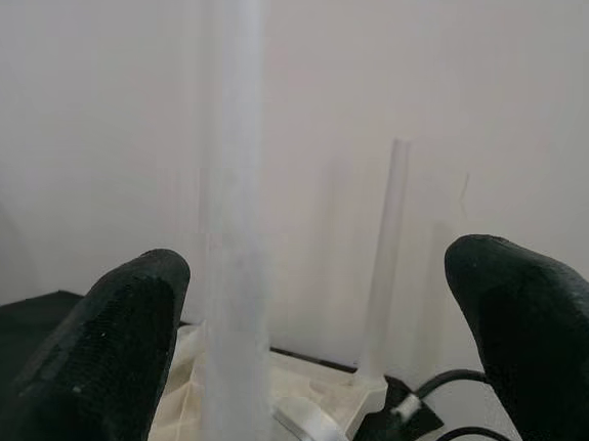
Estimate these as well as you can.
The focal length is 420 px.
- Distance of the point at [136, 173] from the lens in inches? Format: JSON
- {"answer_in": 34.5}
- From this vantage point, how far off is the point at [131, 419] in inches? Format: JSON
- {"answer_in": 2.6}
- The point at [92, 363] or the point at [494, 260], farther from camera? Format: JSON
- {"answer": "point at [494, 260]"}
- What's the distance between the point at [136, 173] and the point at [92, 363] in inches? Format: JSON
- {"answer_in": 34.6}
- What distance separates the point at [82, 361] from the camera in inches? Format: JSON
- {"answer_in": 2.4}
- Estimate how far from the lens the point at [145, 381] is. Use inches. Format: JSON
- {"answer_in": 2.8}
